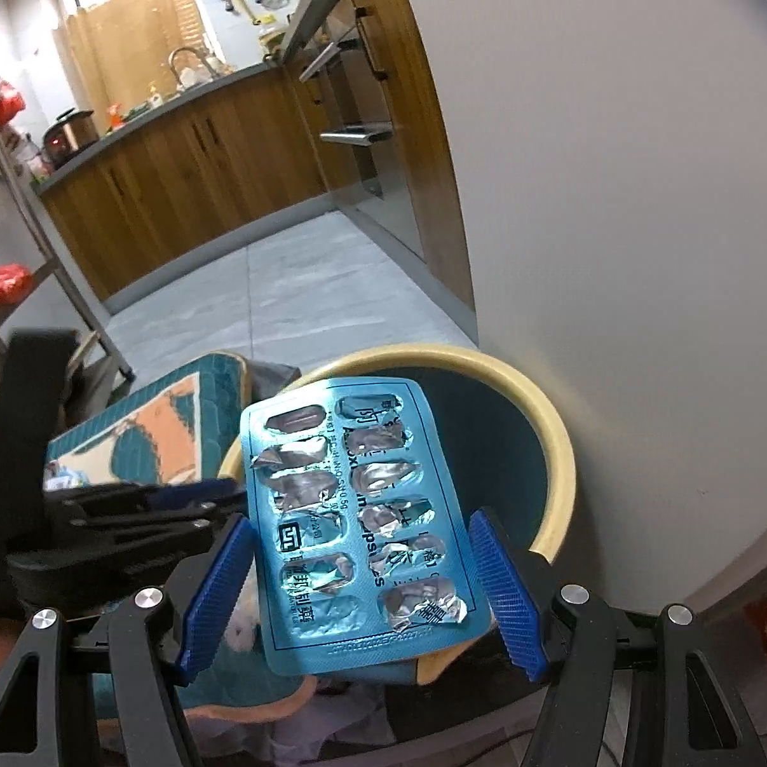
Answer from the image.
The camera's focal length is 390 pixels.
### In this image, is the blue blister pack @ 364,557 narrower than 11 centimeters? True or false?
true

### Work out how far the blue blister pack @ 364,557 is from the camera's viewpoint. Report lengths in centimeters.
about 11.2 centimeters

